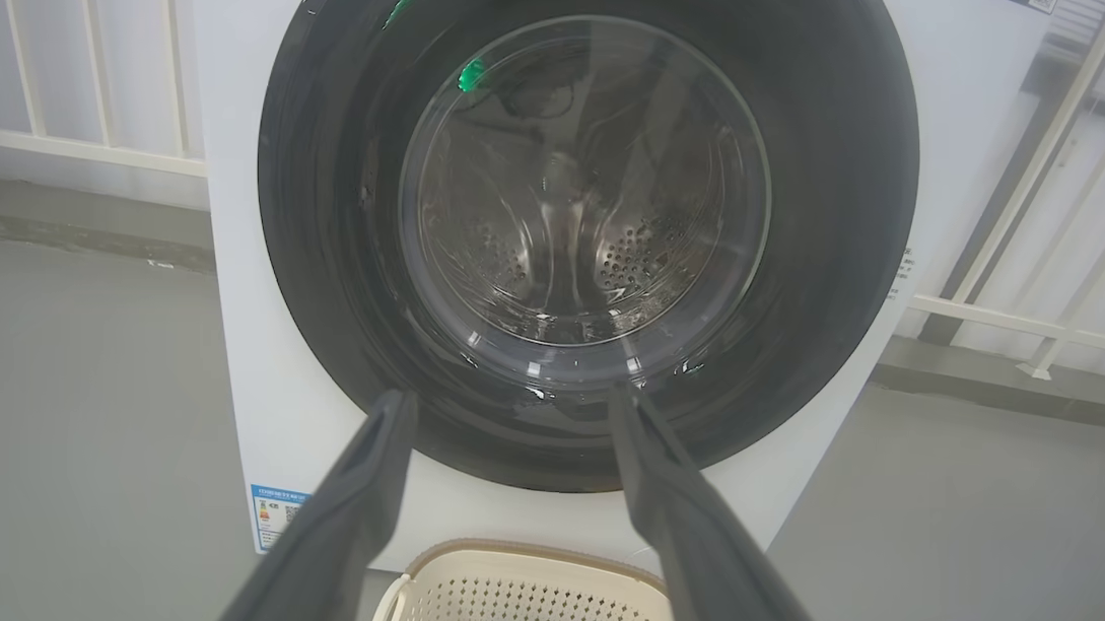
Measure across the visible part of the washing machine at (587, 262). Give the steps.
True size: about 57.0 cm
Edges: (217, 262), (924, 262)
Apparent size = 924 - 217 = 707 px
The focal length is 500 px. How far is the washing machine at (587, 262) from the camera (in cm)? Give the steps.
Distance = focal length * true size / apparent size = 500 * 57.0 / 707 = 40.3 cm
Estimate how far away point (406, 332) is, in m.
0.42
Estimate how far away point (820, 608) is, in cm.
63.1
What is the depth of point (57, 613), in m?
0.48
